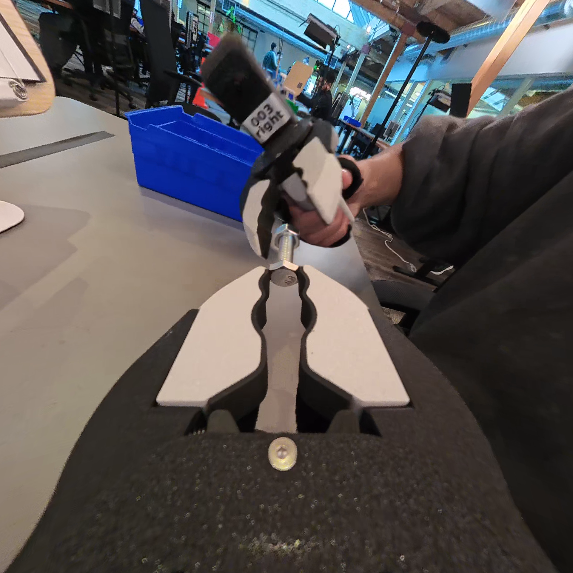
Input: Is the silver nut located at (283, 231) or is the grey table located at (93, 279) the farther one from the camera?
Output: The grey table is farther.
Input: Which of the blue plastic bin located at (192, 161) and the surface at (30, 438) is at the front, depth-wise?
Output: The surface at (30, 438).
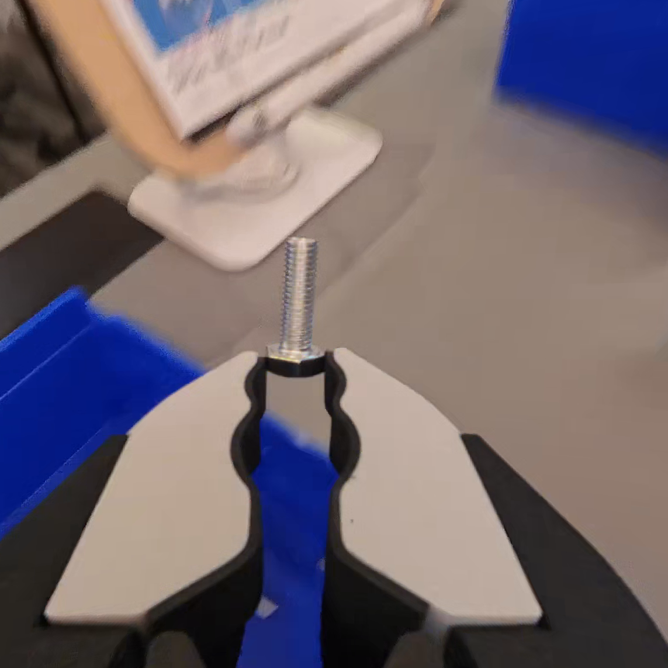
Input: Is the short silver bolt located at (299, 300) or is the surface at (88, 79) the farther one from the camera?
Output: The surface at (88, 79) is farther.
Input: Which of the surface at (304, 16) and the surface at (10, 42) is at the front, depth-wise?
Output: The surface at (304, 16).
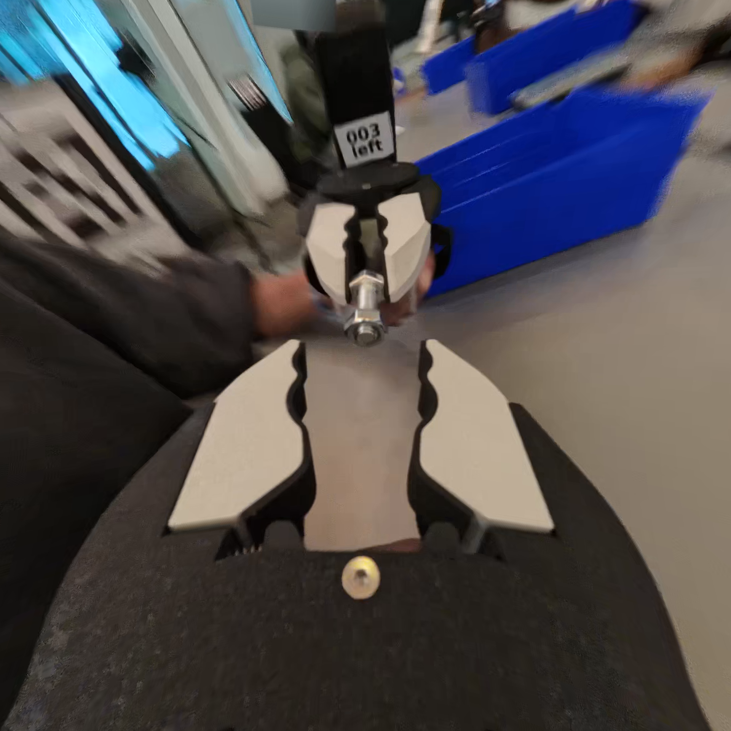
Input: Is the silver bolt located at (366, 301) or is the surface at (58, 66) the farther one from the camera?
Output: The surface at (58, 66) is farther.
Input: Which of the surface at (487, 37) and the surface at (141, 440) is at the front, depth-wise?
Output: The surface at (141, 440).
